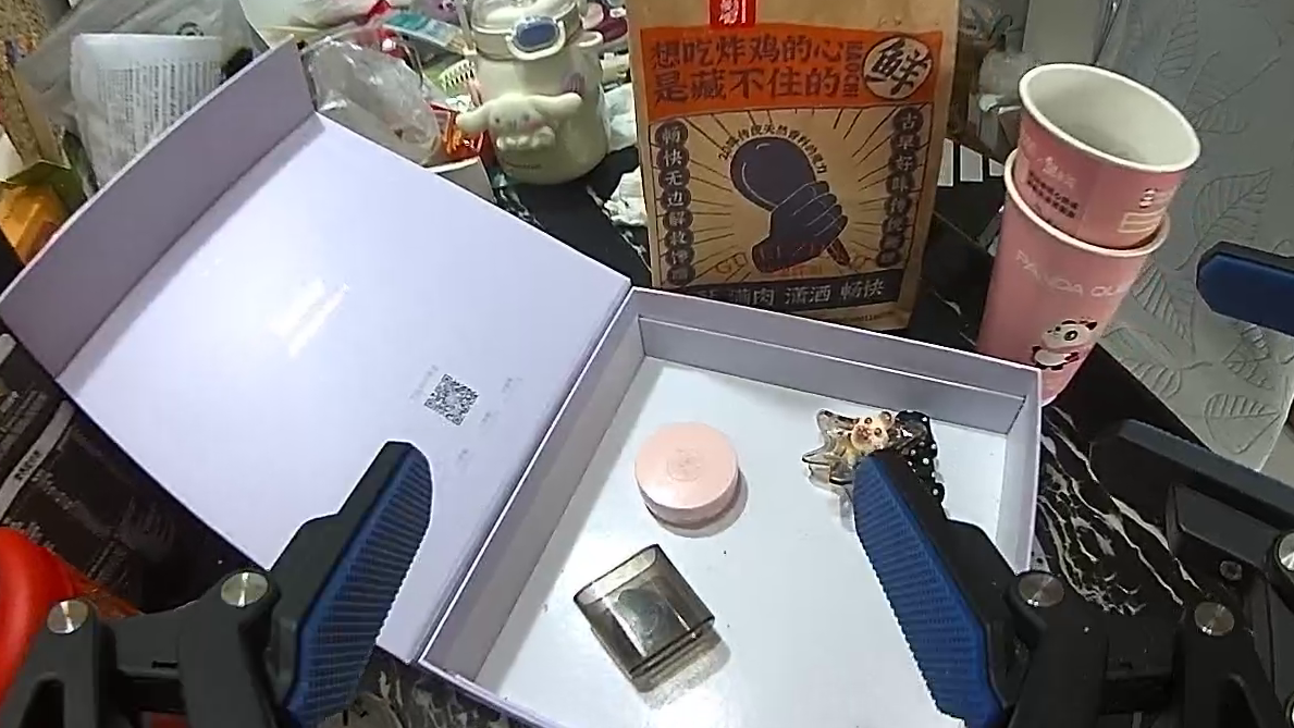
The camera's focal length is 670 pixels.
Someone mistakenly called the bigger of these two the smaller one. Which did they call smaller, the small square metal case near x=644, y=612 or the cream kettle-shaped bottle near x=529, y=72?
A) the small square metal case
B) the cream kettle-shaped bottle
B)
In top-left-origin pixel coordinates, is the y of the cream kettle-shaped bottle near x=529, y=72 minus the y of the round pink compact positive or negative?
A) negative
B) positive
A)
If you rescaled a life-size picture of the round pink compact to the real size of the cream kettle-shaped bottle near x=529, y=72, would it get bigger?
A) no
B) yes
B)
